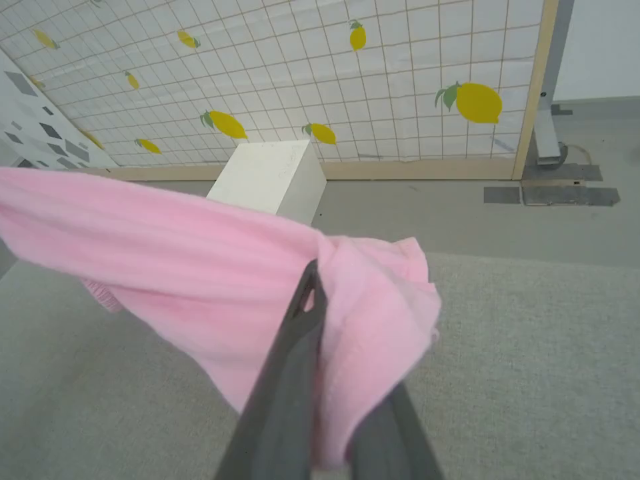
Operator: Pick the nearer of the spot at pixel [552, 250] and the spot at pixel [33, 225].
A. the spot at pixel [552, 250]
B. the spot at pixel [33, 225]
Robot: B.
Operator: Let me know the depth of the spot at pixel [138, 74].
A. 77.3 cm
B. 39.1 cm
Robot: A.
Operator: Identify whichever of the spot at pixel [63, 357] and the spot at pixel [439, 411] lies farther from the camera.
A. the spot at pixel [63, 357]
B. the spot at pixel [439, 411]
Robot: A.
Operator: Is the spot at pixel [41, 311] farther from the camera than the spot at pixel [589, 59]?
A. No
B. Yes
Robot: A.
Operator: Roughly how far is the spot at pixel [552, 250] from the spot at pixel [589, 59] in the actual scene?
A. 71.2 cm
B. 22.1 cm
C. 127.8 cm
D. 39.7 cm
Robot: D.
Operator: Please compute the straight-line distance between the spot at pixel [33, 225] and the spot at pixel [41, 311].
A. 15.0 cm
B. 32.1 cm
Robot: B.
